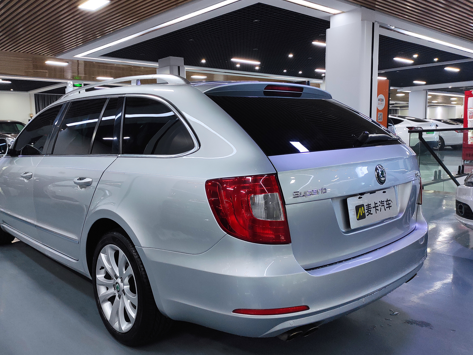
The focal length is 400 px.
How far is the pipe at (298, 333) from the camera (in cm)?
173.7
